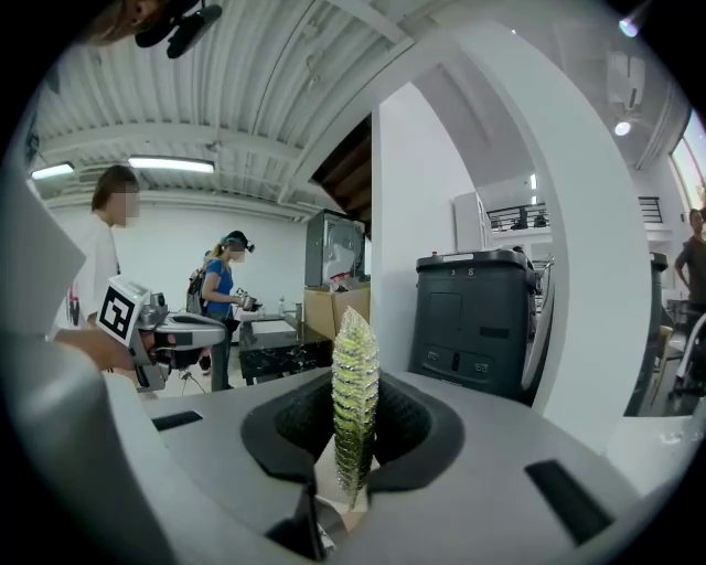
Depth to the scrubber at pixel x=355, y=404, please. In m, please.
That's 0.076 meters.
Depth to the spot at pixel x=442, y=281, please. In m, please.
That's 0.763 meters.
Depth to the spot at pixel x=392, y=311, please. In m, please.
That's 1.027 meters.
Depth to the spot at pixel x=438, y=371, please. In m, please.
That's 0.738 meters.
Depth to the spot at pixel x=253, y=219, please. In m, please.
That's 3.054 meters.
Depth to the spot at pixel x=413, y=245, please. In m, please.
That's 1.171 meters.
